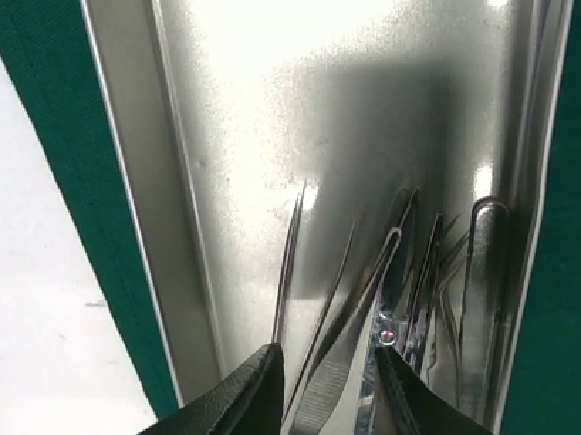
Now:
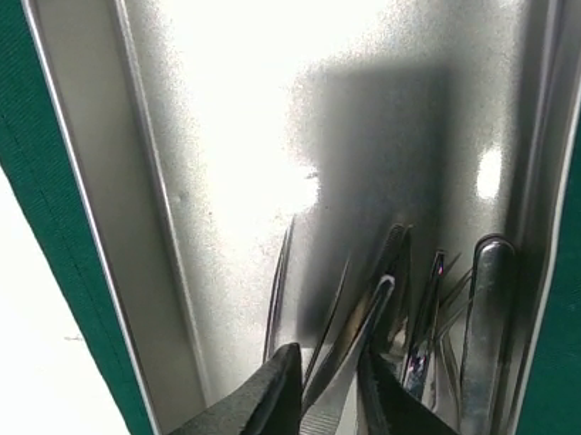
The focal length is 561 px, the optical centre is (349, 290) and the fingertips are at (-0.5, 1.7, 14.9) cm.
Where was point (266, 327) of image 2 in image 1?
[277, 289]
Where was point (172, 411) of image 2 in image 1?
[189, 373]
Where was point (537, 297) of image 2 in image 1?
[525, 258]
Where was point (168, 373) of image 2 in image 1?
[186, 336]
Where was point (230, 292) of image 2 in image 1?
[244, 255]
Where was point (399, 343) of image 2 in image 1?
[404, 303]
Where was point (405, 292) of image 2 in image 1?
[409, 253]
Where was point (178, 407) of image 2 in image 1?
[194, 368]
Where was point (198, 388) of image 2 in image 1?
[212, 350]
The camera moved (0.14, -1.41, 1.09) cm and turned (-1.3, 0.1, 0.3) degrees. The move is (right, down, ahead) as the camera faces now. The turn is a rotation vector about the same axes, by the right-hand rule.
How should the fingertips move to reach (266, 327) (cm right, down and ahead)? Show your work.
In image 1: (277, 289)
Lens distortion: small
Corrected for the turn = (277, 289) rotated by (1.3, -0.1, -0.3) degrees = (276, 277)
Parallax in y = 277 − 327 = -50 px
Pixels from centre = 277 − 290 = -13 px
Depth = (focal length × move down − pixels from centre × move ahead) / parallax = (561 × (-1.41) − (-13) × 1.09) / (-50) = (-791.01 − (-14.17)) / (-50) = -776.84 / (-50) = 15.5 cm
Right of the camera = (x − centre x) × depth / focal length = (266 − 349) × 15.5 / 561 = -2.3 cm
Down from the camera = (y − centre y) × depth / focal length = (327 − 290) × 15.5 / 561 = 1.0 cm
Offset = (right, down, depth) − fingertips = (-2.3, 1.0, 15.5) − (-0.5, 1.7, 14.9) = (-1.8, -0.7, 0.6) cm
Would the fingertips close on that exact spot? maybe
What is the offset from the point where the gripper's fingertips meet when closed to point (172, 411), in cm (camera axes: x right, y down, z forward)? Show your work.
In image 1: (189, 373)
Lens distortion: small
Corrected for the turn = (189, 373) rotated by (1.3, -0.1, -0.3) degrees = (189, 361)
Parallax in y = 361 − 411 = -50 px
Pixels from centre = 361 − 290 = 71 px
Depth = (focal length × move down − pixels from centre × move ahead) / parallax = (561 × (-1.41) − 71 × 1.09) / (-50) = (-791.01 − 77.39) / (-50) = -868.4 / (-50) = 17.4 cm
Right of the camera = (x − centre x) × depth / focal length = (172 − 349) × 17.4 / 561 = -5.5 cm
Down from the camera = (y − centre y) × depth / focal length = (411 − 290) × 17.4 / 561 = 3.8 cm
Offset = (right, down, depth) − fingertips = (-5.5, 3.8, 17.4) − (-0.5, 1.7, 14.9) = (-5.0, 2.1, 2.5) cm
Would the fingertips close on that exact spot? no
